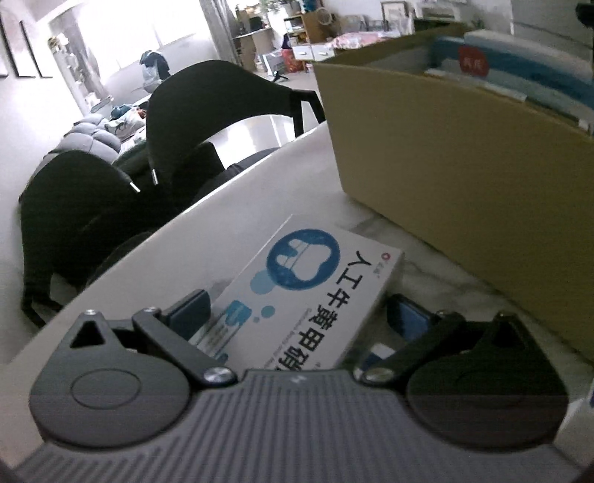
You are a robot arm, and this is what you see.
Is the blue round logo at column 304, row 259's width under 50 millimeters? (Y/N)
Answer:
Y
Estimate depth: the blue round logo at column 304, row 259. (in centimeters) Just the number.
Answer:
14.2
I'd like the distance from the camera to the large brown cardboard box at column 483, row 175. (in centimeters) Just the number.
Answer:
10.8
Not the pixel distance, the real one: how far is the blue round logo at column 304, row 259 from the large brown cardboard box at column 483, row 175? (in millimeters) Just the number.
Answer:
100
